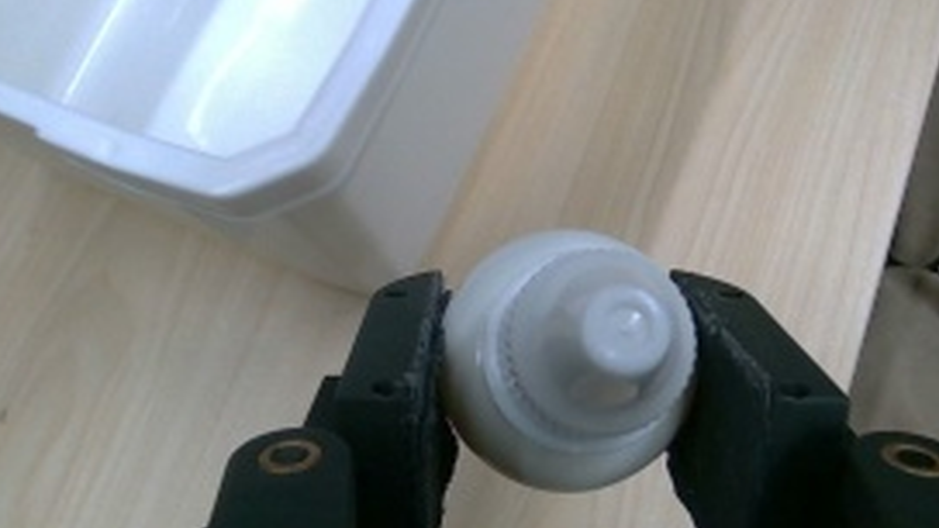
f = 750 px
Q: If the photo were mistakenly rotated 180 degrees and then flipped top-to-bottom, which side of centre would the box seen at x=243, y=32 be on, left or right?
A: right
Q: To get the box seen at x=243, y=32 centred in the shot as soon as possible, should the camera turn left or right?
A: left
